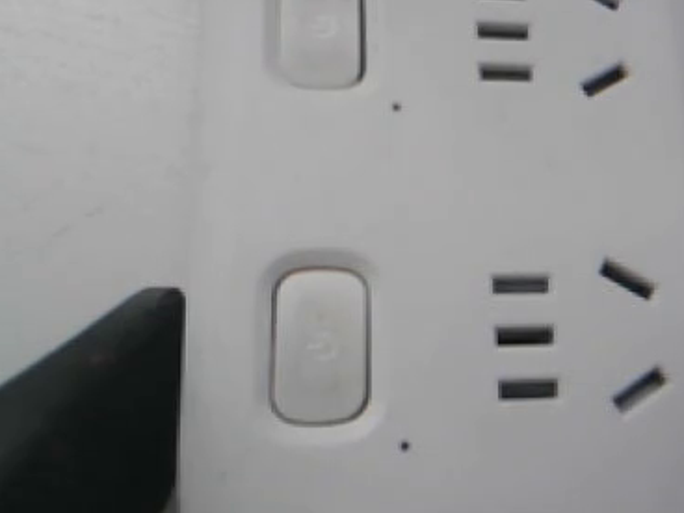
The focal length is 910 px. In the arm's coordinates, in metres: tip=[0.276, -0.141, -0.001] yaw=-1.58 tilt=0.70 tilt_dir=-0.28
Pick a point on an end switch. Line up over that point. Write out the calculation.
End switch: pixel (320, 342)
Going straight down, the gripper lands at: (477, 392)
Offset right in the picture: about -0.021 m
Offset up in the picture: about 0.005 m
Picture right, in the arm's axes = (cos(yaw), sin(yaw)) = (cos(-1.58), sin(-1.58)) = (-0.009, -1.000)
Picture up, in the arm's axes = (-sin(yaw), cos(yaw)) = (1.000, -0.009)
Move = offset right * picture right + offset up * picture up = -0.021 * (-0.009, -1.000) + 0.005 * (1.000, -0.009) = (0.005, 0.021) m
Goal = tip + move = (0.276, -0.141) + (0.005, 0.021) = (0.281, -0.120) m
Length of the move = sqrt(0.005^2 + 0.021^2) = 0.022 m
Already lined up (within 0.02 m)? 0.022 >= 0.02, so no
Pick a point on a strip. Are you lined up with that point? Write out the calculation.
Strip: pixel (469, 171)
Going straight down, the gripper lands at: (477, 392)
Offset right in the picture: about -0.004 m
Offset up in the picture: about 0.027 m
Picture right, in the arm's axes = (cos(yaw), sin(yaw)) = (cos(-1.58), sin(-1.58)) = (-0.009, -1.000)
Picture up, in the arm's axes = (-sin(yaw), cos(yaw)) = (1.000, -0.009)
Move = offset right * picture right + offset up * picture up = -0.004 * (-0.009, -1.000) + 0.027 * (1.000, -0.009) = (0.027, 0.004) m
Goal = tip + move = (0.276, -0.141) + (0.027, 0.004) = (0.303, -0.137) m
Length of the move = sqrt(0.027^2 + 0.004^2) = 0.027 m
Lined up (within 0.02 m)? 0.027 >= 0.02, so no
